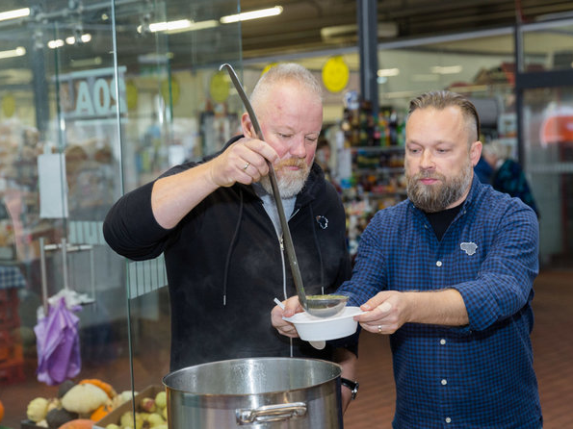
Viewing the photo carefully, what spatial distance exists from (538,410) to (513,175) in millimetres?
5536

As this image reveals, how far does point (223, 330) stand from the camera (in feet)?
6.55

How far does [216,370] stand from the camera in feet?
5.62

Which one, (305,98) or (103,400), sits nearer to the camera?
(305,98)

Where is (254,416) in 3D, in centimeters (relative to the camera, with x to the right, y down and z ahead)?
(-6, 38, 140)

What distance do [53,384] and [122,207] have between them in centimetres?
268

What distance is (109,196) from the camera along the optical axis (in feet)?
15.7

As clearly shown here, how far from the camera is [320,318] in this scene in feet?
5.29

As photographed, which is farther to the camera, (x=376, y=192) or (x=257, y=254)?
(x=376, y=192)

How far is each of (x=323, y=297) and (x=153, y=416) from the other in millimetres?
1845

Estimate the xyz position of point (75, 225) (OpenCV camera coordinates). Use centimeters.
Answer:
(-123, 6, 440)

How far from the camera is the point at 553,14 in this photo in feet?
38.4

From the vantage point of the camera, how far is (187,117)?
18.8 ft

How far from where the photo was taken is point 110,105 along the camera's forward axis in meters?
4.35

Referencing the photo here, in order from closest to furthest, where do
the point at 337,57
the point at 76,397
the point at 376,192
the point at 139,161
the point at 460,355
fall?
the point at 460,355
the point at 76,397
the point at 139,161
the point at 376,192
the point at 337,57

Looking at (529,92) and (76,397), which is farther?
(529,92)

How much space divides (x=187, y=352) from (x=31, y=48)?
310 centimetres

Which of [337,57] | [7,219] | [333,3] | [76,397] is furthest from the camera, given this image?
[333,3]

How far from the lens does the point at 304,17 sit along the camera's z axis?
12.9m

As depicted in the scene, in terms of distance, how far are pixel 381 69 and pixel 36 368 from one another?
9.58 metres

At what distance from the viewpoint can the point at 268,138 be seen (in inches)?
74.3

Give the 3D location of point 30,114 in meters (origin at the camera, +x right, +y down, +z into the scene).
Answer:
(-1.58, -0.61, 4.64)

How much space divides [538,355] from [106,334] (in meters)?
3.68
